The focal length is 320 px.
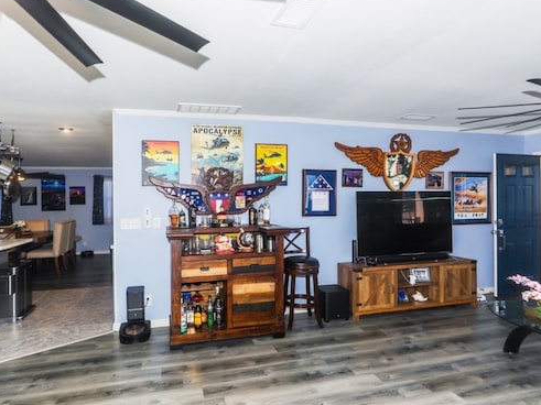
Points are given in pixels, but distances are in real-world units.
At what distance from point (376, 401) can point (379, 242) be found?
2100mm

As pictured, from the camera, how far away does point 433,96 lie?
3356 millimetres

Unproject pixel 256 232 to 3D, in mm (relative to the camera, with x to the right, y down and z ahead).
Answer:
(-170, 335, 3512)

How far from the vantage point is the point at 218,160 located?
373cm

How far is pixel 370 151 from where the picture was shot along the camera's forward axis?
437cm

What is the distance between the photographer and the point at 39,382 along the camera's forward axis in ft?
7.78

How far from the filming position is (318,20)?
184cm

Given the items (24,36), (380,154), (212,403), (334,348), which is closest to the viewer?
(24,36)

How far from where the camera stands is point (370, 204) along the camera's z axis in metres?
4.10

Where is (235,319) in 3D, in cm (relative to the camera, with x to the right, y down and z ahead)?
(-36, 118, 317)

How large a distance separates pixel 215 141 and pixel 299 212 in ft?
4.51

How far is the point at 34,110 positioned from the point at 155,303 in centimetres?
256

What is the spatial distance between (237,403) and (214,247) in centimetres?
150

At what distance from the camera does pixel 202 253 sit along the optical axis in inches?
124

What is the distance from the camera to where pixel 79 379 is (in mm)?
2445

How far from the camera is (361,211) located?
13.3 feet

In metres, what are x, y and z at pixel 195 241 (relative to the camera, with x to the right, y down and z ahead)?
(-0.81, 0.42, 3.36)

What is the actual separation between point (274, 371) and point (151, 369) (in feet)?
3.44

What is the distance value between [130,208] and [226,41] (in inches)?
87.1

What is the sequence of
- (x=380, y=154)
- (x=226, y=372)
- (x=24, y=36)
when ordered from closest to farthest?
(x=24, y=36)
(x=226, y=372)
(x=380, y=154)

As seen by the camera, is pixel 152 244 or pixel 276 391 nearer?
pixel 276 391

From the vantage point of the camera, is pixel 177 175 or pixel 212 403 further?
pixel 177 175

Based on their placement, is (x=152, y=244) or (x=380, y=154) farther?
(x=380, y=154)
